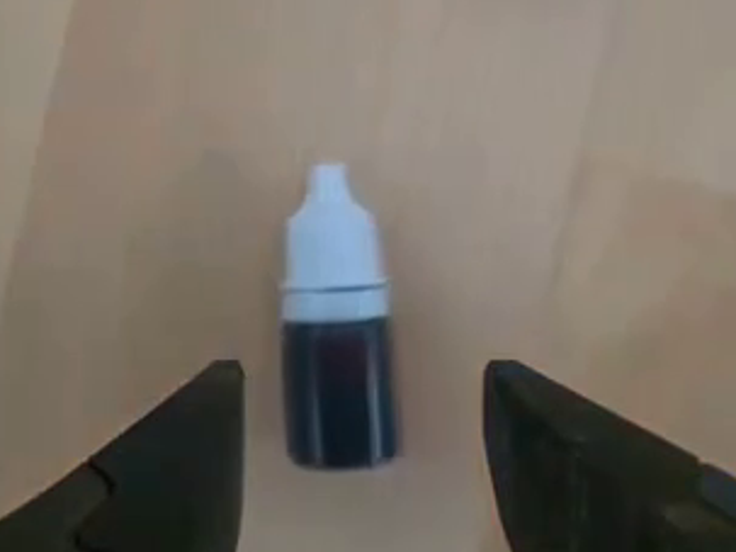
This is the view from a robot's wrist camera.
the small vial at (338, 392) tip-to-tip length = 5 cm
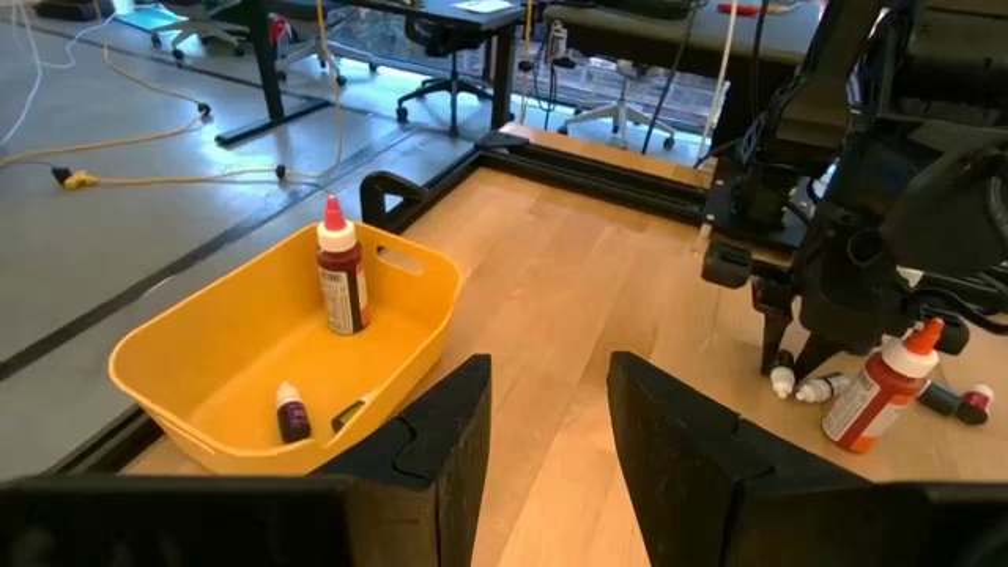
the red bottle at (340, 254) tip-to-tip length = 12 cm
